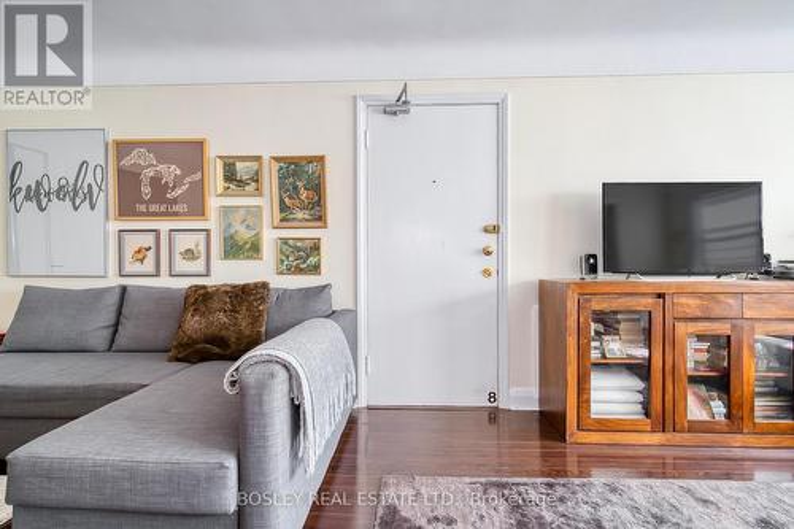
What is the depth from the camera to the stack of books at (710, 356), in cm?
220.7
